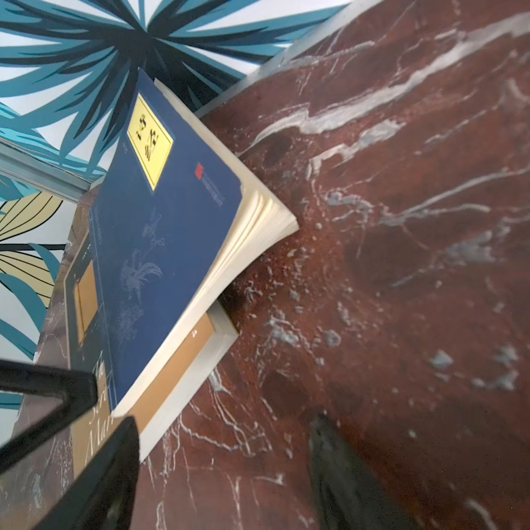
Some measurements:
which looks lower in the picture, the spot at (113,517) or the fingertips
The spot at (113,517)
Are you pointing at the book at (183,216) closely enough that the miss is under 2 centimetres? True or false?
False
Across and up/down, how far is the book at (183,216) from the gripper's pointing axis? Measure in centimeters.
1.9 centimetres to the left / 4.3 centimetres up
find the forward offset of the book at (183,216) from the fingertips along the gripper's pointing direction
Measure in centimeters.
Roughly 7.2 centimetres
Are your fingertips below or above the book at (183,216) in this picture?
Below
